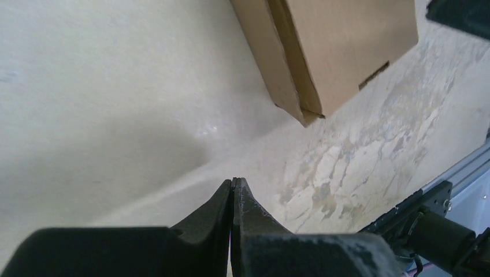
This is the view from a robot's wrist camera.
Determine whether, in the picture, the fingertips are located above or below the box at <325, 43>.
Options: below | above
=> below
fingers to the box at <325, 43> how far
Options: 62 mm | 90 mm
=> 90 mm
